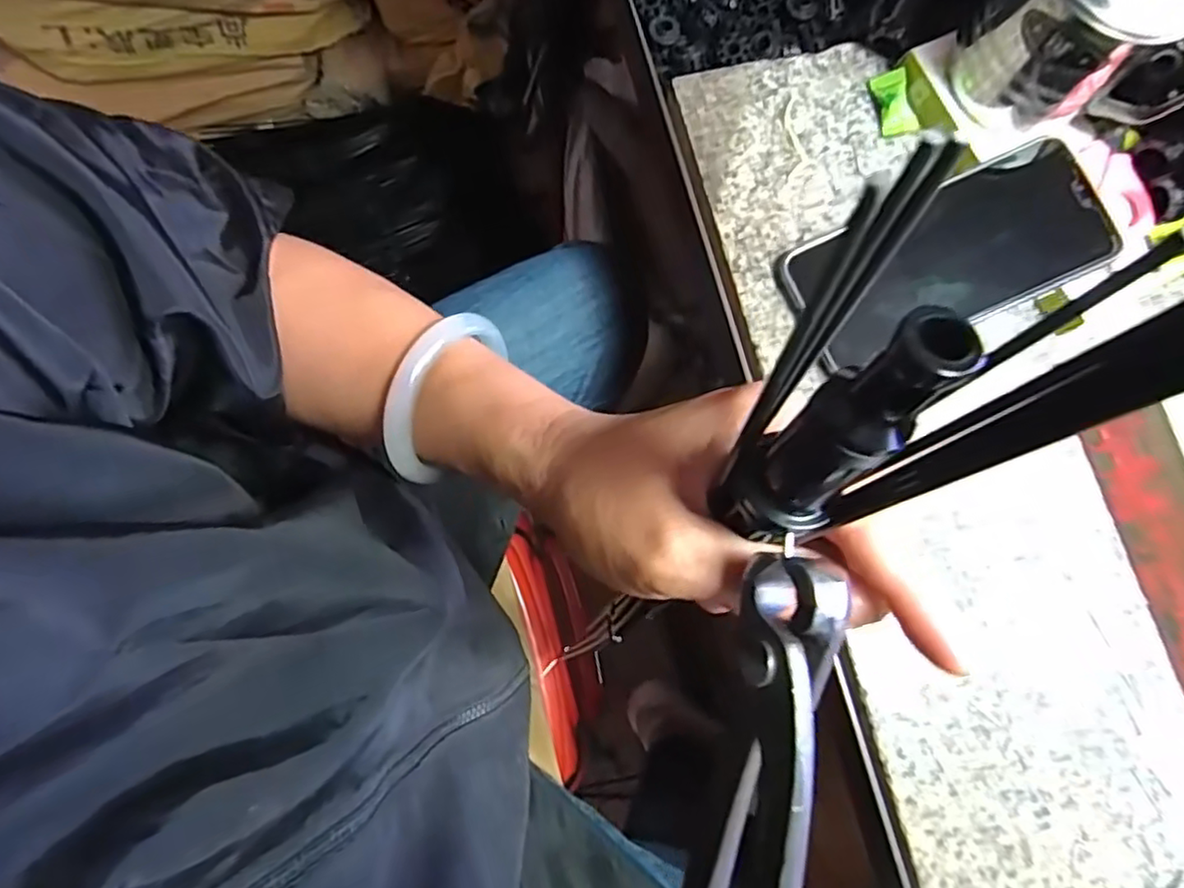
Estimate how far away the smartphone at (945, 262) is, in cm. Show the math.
Opposite edges: (790, 308), (1086, 178)
Real span across the view: about 16.9 cm
Apparent span = sqrt((1086 - 790)^2 + (308 - 178)^2) = 323 px
Focal length: about 650 px
Distance = focal length * real span / apparent span = 650 * 16.9 / 323 = 34.0 cm
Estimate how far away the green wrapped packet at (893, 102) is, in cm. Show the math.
Opposite edges: (884, 72), (901, 136)
Real span across the view: about 3.7 cm
Apparent span = sqrt((901 - 884)^2 + (136 - 72)^2) = 66 px
Distance = focal length * real span / apparent span = 650 * 3.7 / 66 = 36.4 cm
